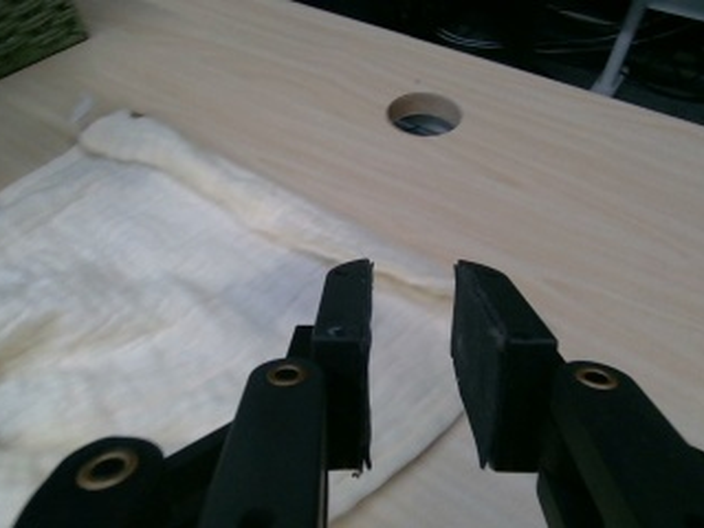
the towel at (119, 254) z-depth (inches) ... 9.9
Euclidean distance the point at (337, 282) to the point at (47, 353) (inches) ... 7.4
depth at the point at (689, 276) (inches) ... 9.0
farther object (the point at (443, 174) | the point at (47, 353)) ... point at (443, 174)
